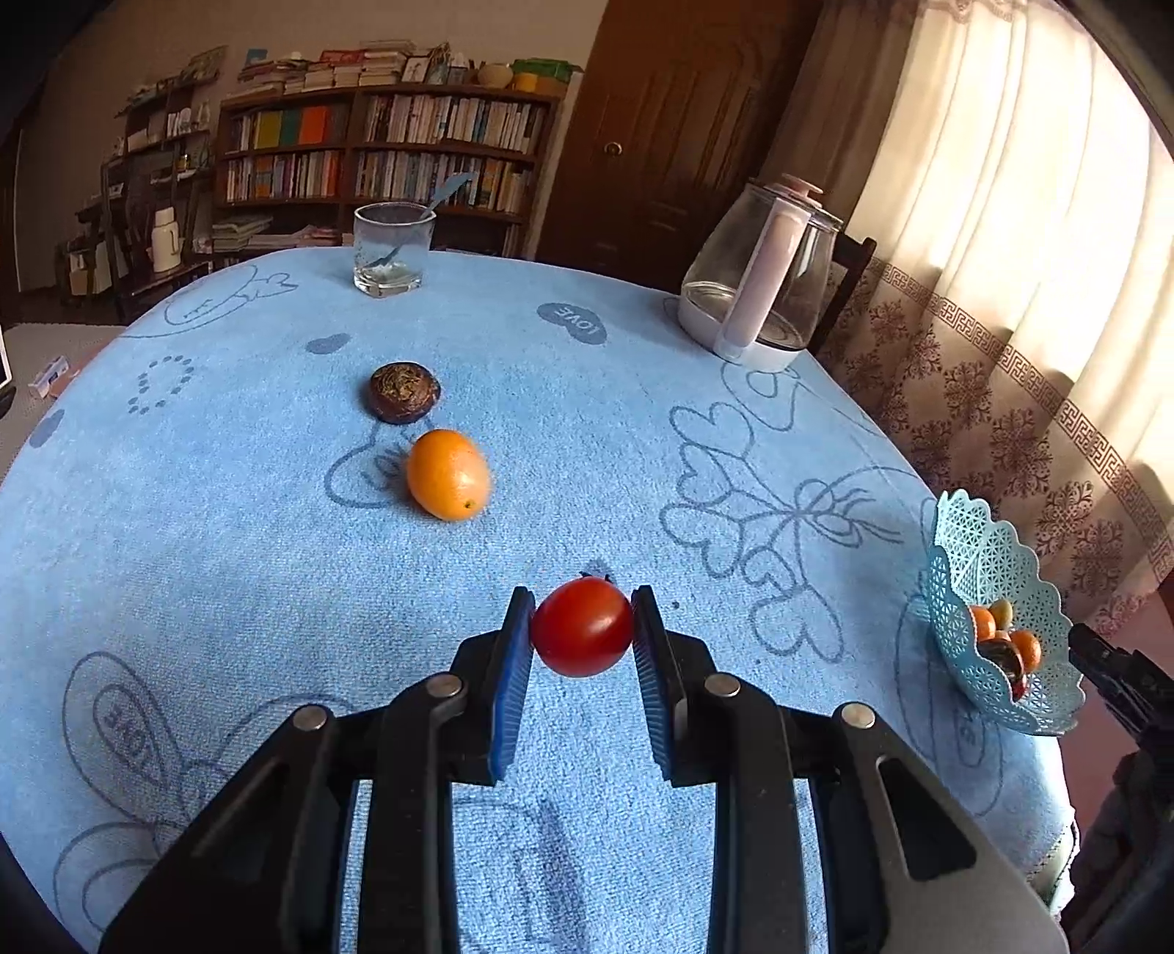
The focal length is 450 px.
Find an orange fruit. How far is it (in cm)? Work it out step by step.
Pixel: (450, 481)
Edge pixels: (419, 504), (476, 447)
Size in pixels = sqrt((476 - 419)**2 + (504 - 447)**2) = 81 px
Actual size ~ 3.6 cm
Distance = focal length * actual size / size in pixels = 450 * 3.6 / 81 = 20.0 cm
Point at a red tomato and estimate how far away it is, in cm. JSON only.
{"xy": [580, 630], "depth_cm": 10.6}
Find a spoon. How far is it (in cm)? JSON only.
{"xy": [458, 180], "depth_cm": 28.9}
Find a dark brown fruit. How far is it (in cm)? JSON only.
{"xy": [401, 392], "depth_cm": 22.9}
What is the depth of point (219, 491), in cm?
16.6
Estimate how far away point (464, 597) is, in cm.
17.5
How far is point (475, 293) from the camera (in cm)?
38.2
